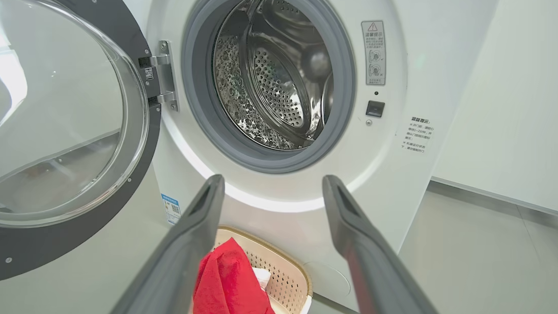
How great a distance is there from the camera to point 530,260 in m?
0.674

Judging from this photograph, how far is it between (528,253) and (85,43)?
1.106 m

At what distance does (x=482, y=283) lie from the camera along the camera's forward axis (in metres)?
0.603

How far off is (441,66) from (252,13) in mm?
520

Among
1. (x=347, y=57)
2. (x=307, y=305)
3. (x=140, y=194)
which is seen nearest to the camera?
(x=347, y=57)

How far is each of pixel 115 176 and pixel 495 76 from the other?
0.932 meters

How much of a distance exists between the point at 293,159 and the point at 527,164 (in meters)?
0.777

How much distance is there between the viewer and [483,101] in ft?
2.391

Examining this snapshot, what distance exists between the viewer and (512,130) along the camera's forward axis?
727mm

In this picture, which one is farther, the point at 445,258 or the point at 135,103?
the point at 445,258

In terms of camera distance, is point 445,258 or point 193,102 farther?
point 445,258

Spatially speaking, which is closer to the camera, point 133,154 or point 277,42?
point 133,154

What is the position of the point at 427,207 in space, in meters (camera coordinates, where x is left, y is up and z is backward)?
(-0.483, -0.166, -0.842)

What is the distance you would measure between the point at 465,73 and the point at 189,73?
39.0 centimetres

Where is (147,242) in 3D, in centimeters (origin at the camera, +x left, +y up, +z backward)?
(34.5, -22.4, -63.1)

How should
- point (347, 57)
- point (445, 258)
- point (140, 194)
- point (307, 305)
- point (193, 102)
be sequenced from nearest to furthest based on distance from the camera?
point (347, 57) < point (307, 305) < point (193, 102) < point (445, 258) < point (140, 194)

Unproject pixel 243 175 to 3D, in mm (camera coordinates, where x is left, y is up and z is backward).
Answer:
(69, -36, -483)

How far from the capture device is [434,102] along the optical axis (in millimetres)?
284

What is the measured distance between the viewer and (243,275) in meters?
0.425

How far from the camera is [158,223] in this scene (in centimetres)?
68.9

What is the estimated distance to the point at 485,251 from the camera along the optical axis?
0.692 meters

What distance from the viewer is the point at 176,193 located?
0.576 metres

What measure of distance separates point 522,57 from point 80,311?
1.178 m
